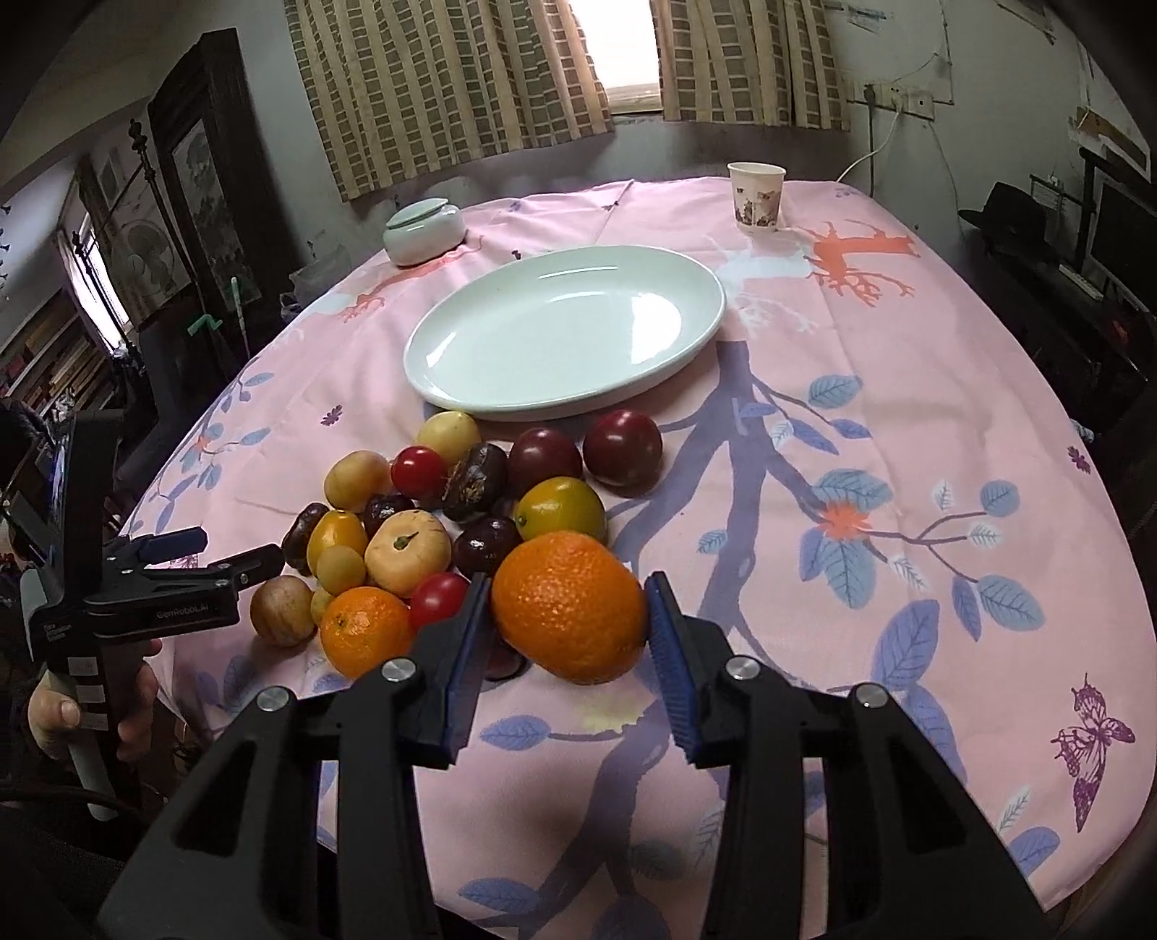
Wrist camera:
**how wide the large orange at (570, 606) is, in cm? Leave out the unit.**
4.4

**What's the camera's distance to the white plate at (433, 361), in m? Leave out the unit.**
0.345

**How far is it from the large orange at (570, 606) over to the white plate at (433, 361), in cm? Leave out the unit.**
29.3

